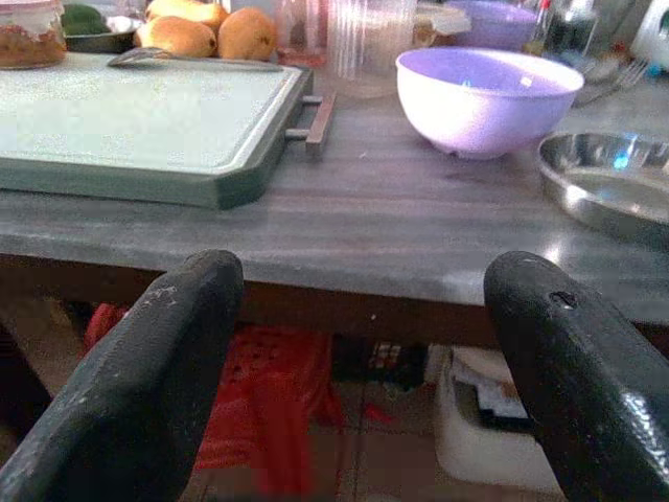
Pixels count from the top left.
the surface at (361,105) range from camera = 17.0 inches.
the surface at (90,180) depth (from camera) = 10.1 inches.
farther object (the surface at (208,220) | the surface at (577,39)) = The surface at (577,39).
